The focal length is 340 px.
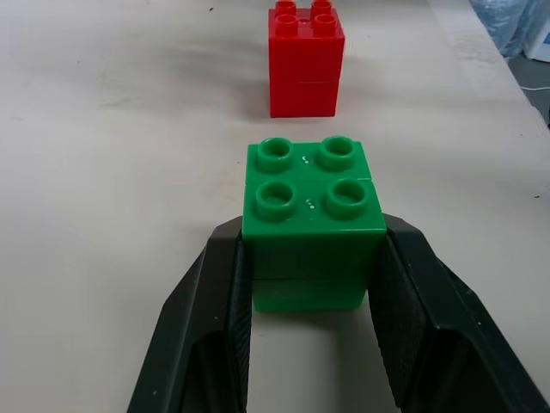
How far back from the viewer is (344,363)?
0.276 feet

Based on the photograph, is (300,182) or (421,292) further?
(300,182)

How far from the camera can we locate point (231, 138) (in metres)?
0.15

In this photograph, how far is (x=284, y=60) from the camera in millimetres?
145

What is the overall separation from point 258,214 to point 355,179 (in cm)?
2.5

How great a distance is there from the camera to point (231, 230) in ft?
0.27

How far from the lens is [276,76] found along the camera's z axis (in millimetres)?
150

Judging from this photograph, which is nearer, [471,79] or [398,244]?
[398,244]

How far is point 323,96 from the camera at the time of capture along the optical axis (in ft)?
0.51

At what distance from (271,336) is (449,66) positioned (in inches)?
7.20

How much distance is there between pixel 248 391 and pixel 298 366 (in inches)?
0.53

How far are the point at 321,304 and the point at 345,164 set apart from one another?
0.04 m

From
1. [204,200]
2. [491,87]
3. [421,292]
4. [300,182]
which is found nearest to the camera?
[421,292]

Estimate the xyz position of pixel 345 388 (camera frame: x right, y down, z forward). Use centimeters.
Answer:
(1.7, 4.4, 8.1)

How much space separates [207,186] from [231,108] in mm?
56

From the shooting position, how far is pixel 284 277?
0.09 m

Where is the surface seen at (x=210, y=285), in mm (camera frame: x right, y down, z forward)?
(-12, 15, 65)

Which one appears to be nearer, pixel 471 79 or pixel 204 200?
pixel 204 200

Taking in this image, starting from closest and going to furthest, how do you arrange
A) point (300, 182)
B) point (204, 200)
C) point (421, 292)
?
1. point (421, 292)
2. point (300, 182)
3. point (204, 200)

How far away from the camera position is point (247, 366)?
2.95 inches

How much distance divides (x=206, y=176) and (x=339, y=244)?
74 mm

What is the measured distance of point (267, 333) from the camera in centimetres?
8.8

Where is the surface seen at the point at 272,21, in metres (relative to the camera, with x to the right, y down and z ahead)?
(-0.001, -0.082, 0.149)
